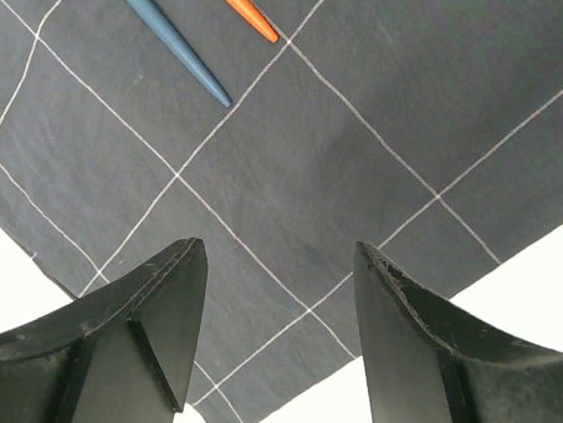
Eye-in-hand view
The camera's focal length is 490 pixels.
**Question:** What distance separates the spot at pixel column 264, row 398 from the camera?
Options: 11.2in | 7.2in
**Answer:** 11.2in

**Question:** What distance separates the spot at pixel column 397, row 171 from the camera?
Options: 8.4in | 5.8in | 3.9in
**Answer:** 8.4in

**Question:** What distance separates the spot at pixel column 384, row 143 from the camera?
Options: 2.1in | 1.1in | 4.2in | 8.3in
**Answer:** 8.3in

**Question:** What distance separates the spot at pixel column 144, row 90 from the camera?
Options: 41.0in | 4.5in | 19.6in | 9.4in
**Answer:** 9.4in

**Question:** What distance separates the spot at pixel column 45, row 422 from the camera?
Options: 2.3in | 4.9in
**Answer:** 2.3in

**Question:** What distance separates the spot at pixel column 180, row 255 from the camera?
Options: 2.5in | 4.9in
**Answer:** 4.9in

